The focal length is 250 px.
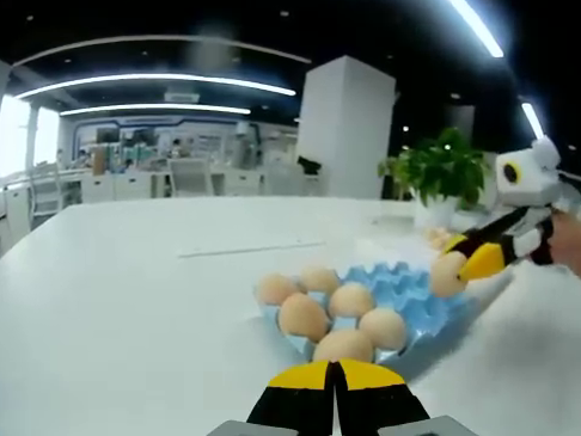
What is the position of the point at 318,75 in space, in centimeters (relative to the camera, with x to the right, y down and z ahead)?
(35.6, -223.5, 352.0)

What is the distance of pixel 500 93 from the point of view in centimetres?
244.9

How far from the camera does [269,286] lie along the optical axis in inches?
8.92

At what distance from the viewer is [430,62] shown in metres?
2.71

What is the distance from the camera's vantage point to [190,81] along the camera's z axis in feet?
14.24

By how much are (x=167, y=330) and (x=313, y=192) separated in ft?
10.53

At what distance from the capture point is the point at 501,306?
0.27 meters

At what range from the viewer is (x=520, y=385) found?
4.72 inches

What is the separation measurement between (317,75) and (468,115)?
264.5cm

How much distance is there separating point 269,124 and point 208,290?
5.12m

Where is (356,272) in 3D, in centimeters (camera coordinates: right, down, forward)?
(8.1, 6.8, 30.0)

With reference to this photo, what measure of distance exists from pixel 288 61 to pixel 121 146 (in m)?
3.71

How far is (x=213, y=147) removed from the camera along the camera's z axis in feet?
16.31

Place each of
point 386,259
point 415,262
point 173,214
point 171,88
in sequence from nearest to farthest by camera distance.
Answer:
point 415,262 < point 386,259 < point 173,214 < point 171,88

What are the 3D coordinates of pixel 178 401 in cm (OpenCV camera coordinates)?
(-8.5, 12.4, 13.1)

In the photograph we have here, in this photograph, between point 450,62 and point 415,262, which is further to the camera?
point 450,62

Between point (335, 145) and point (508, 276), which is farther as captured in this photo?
point (335, 145)

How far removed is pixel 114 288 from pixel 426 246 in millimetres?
530

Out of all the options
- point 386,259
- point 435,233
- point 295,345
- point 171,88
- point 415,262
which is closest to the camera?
point 295,345

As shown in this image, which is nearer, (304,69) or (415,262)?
(415,262)

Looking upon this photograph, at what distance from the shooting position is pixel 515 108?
2.37 metres

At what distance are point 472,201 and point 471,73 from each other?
3.32 meters

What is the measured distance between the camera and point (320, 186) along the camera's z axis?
3.35 m
